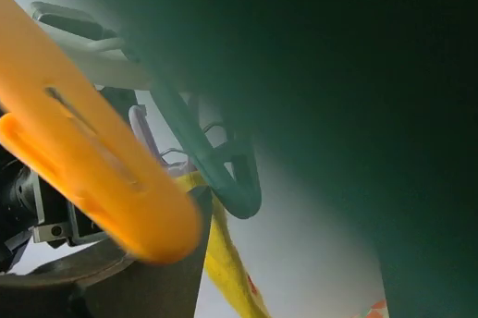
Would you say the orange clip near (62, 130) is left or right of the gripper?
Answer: left
